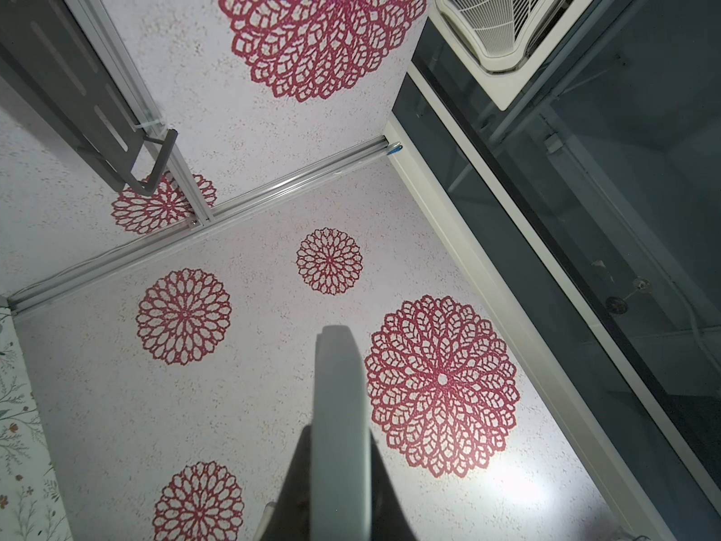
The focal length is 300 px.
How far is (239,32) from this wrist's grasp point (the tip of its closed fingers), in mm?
515

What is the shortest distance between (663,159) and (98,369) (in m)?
2.864

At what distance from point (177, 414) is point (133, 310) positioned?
24.1cm

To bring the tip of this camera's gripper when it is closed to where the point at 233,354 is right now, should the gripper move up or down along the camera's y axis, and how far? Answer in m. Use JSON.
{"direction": "down", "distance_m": 0.127}

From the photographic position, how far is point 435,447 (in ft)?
2.300

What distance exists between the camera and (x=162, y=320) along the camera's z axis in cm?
65.7

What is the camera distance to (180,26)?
36.7cm

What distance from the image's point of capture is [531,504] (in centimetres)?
70.9

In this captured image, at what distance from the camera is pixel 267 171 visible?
71.9 centimetres

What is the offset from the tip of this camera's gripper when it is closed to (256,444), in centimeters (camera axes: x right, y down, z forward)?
(-21.5, 29.6, 53.6)

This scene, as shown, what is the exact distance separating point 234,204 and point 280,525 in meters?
0.769

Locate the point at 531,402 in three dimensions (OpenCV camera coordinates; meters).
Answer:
(0.412, 0.300, 0.776)

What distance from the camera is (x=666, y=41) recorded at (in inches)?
69.21

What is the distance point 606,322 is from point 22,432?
233.3cm

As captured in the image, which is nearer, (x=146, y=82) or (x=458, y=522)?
(x=146, y=82)

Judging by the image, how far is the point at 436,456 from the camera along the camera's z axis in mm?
696

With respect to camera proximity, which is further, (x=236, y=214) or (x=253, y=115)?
(x=236, y=214)

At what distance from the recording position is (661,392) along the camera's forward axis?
68.49 inches

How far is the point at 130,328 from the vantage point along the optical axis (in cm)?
63.9

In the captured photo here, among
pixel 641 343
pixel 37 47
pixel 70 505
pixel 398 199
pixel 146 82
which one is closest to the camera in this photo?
pixel 37 47

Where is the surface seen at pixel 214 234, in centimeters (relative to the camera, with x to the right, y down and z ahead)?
(-37.0, -8.5, 73.4)

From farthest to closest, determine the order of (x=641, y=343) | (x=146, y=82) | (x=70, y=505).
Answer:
(x=641, y=343), (x=70, y=505), (x=146, y=82)

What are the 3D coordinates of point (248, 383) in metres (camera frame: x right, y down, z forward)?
(-0.251, 0.236, 0.659)

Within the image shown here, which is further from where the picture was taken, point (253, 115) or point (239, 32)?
point (253, 115)

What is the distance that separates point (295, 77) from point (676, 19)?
2.243 meters

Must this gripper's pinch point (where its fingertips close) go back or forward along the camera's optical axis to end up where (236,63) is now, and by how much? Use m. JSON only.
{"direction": "forward", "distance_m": 0.357}

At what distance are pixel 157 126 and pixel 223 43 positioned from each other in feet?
0.489
